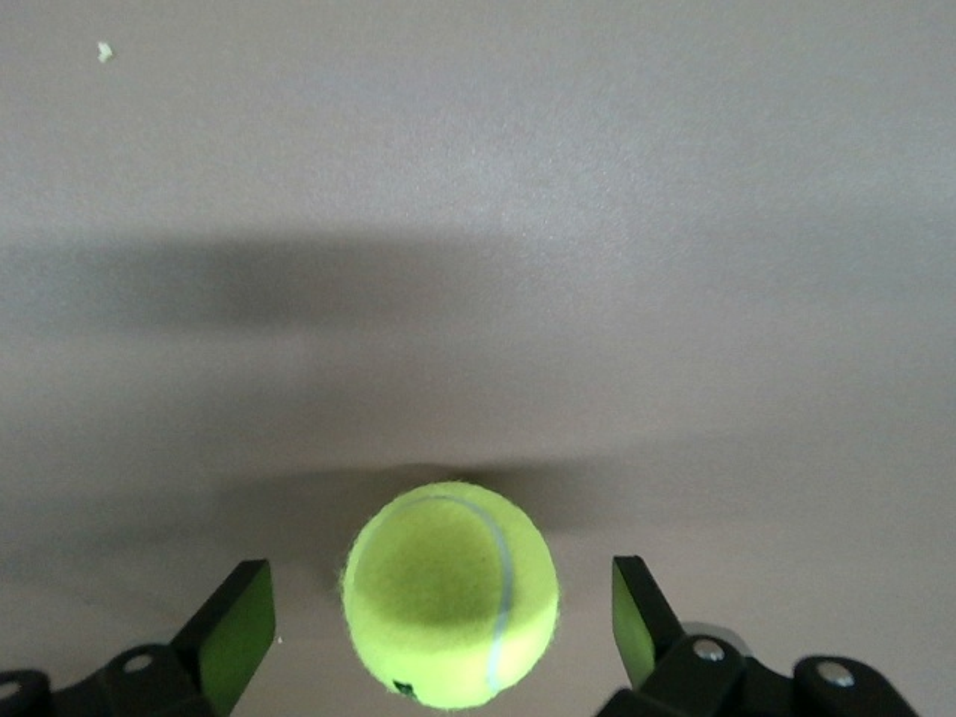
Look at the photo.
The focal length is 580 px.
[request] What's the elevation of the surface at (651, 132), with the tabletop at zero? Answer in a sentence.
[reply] It's 0.0 centimeters up.
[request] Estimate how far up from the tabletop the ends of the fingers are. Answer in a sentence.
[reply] The tips are 4.6 centimeters up.
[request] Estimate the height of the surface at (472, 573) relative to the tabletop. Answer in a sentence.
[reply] It's 4.8 centimeters up.
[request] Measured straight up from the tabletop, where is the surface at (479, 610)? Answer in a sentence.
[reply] It's 5.3 centimeters up.
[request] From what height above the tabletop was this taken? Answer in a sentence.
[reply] It's 19.5 centimeters up.
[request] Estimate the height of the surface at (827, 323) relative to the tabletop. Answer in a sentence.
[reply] It's 0.0 centimeters up.
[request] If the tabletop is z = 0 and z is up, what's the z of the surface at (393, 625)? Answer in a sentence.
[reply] Its height is 5.3 centimeters.
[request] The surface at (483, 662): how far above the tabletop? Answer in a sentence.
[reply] It's 5.4 centimeters up.
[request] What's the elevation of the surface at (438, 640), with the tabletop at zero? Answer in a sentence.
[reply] Its height is 5.5 centimeters.
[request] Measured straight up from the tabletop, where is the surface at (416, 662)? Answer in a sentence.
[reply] It's 5.5 centimeters up.
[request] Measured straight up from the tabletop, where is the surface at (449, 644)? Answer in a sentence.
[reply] Its height is 5.5 centimeters.
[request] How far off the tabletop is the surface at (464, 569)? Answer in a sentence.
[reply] It's 4.8 centimeters up.
